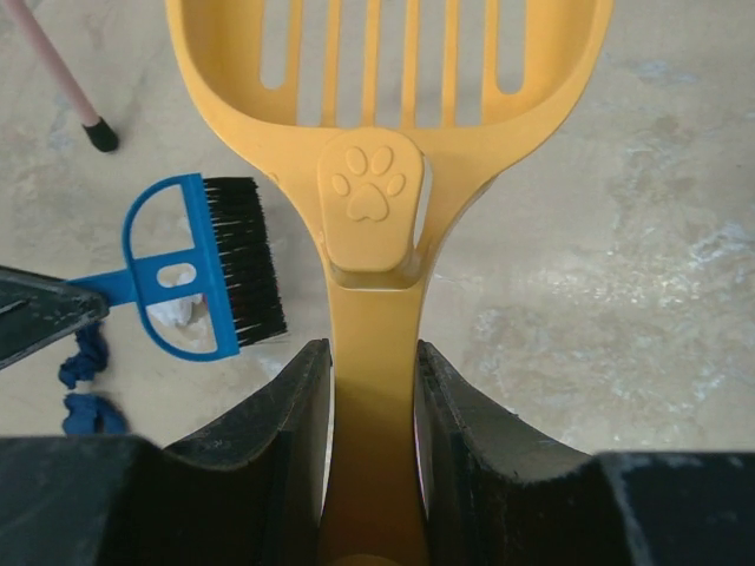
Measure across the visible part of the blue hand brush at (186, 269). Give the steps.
Physical span ~ 9.8 cm
Edges: (89, 289), (270, 253)
Apparent span = sqrt((270 - 89)**2 + (289 - 253)**2) = 185 px
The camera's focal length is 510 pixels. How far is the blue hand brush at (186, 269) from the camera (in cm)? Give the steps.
Distance from the camera = focal length * physical span / apparent span = 510 * 9.8 / 185 = 27.0 cm
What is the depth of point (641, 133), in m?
0.308
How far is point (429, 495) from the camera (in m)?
0.107
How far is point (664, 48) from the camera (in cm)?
30.6
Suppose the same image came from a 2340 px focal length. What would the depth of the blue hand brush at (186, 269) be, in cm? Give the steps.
Distance from the camera = focal length * physical span / apparent span = 2340 * 9.8 / 185 = 124.0 cm
